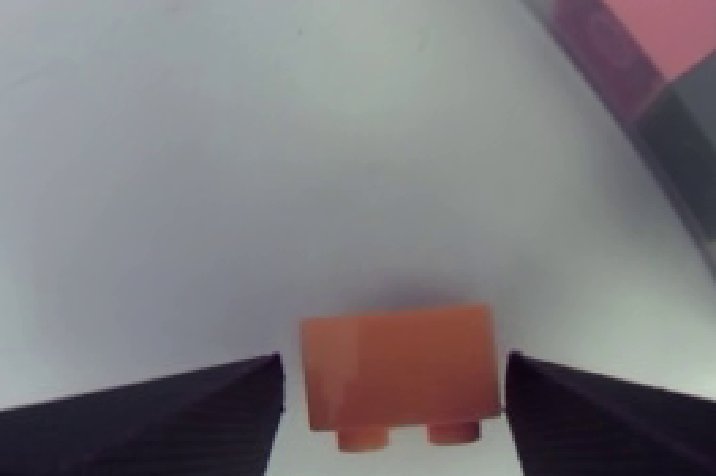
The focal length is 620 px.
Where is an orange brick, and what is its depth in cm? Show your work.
Location: (423, 390)
Opposite edges: (396, 313), (405, 424)
Size in the image = sqrt((405 - 396)^2 + (424 - 313)^2) = 111 px
Actual size ≈ 2.2 cm
Depth = focal length * actual size / size in the image = 620 * 2.2 / 111 = 12.3 cm
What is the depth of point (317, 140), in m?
0.14
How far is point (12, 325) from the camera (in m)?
0.13
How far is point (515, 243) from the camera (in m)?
0.13
